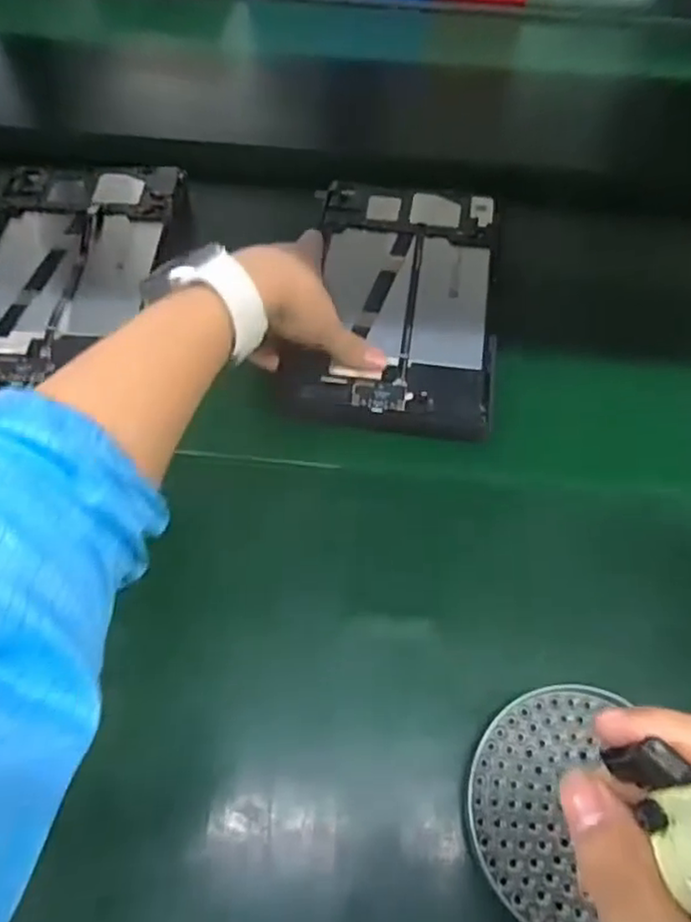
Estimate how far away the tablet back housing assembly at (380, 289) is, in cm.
51.4
